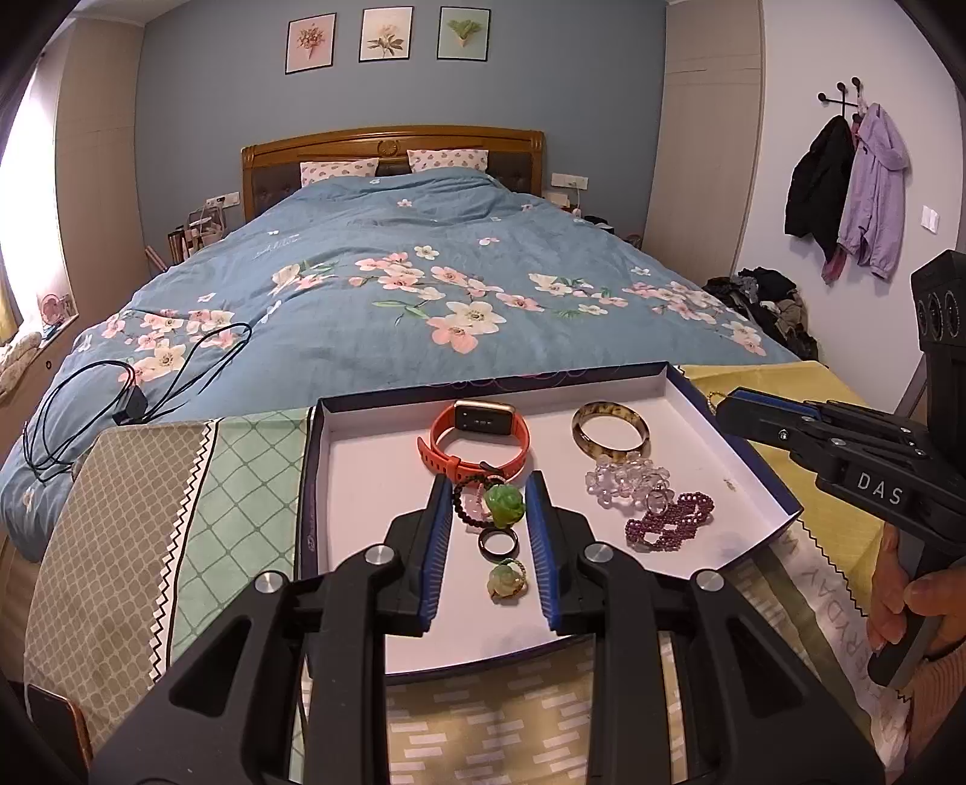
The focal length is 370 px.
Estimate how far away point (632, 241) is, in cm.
242.0
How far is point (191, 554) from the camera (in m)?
0.156
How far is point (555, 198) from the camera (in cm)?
214.1
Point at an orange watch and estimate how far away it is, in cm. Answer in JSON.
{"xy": [468, 415], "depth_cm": 25.9}
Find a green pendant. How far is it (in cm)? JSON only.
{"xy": [505, 500], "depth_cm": 12.2}
